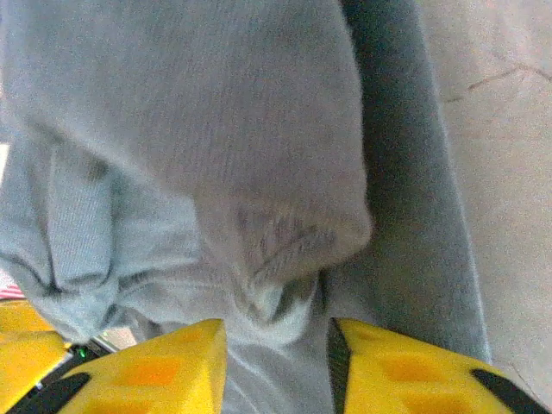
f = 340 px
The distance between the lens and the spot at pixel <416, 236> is 0.087 metres.
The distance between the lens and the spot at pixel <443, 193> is 0.083 metres.
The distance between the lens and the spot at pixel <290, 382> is 0.147 metres.
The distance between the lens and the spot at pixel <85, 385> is 0.060 metres.
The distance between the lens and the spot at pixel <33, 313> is 0.225 metres.
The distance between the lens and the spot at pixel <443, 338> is 0.086 metres.
